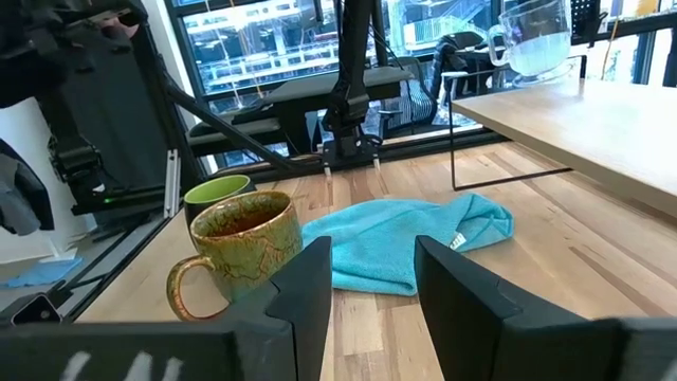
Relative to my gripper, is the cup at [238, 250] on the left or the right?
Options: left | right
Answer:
left
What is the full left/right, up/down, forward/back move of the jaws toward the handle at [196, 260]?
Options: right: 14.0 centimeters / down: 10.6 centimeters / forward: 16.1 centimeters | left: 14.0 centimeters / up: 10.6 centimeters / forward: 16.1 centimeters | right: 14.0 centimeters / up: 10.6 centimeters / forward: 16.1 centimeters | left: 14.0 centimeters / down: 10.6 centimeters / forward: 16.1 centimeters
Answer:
left: 14.0 centimeters / down: 10.6 centimeters / forward: 16.1 centimeters
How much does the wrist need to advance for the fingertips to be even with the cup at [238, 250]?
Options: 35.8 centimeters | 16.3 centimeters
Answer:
16.3 centimeters
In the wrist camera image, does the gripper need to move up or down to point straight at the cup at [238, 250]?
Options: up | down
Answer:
down
